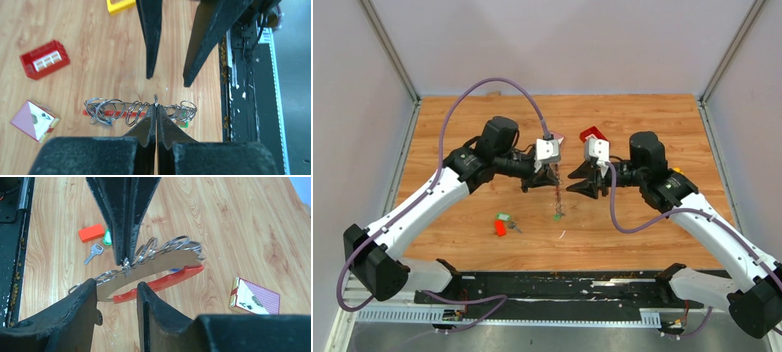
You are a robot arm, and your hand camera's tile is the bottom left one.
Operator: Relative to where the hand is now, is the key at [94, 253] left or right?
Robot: Left.
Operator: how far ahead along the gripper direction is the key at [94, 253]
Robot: Approximately 211 mm.
